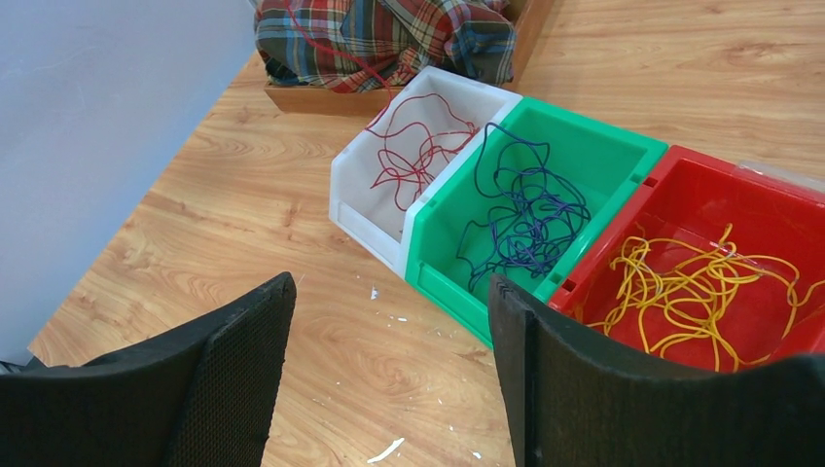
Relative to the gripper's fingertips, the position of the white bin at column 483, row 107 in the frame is higher.
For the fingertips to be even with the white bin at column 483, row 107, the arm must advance 25.9 centimeters.
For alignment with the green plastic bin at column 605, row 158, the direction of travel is right.
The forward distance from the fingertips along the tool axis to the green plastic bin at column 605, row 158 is 16.8 centimeters.
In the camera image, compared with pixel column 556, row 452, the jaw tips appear higher.
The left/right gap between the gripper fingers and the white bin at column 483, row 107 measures 7.4 centimeters right.
